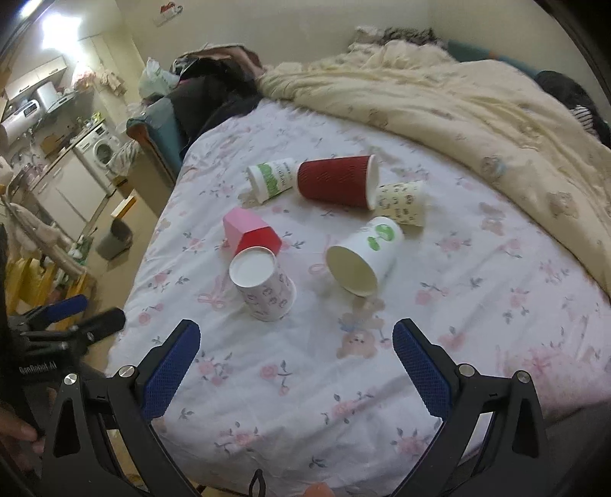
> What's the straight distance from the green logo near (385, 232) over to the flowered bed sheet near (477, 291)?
5.6 inches.
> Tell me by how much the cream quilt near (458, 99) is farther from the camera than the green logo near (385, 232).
6.1 inches.
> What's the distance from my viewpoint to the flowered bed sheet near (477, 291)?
8.7 inches.
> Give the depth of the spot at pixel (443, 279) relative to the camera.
9.9 inches.
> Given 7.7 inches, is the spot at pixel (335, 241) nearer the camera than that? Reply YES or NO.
NO.
